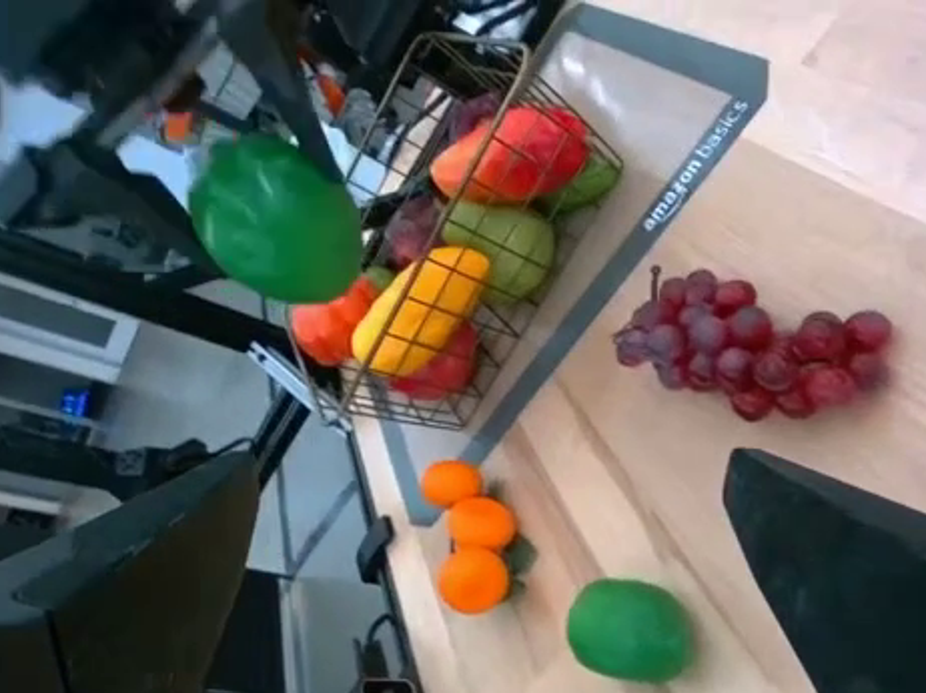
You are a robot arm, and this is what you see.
| Tool tip up/down in camera frame to the green fruit at pixel (628, 619) | down |
| the green fruit at pixel (628, 619) along-axis offset from fingertips (centimeters) | 14.5 |
| the green fruit at pixel (628, 619) lateral displacement from the gripper axis (centimeters; positive means left) | -8.3 |
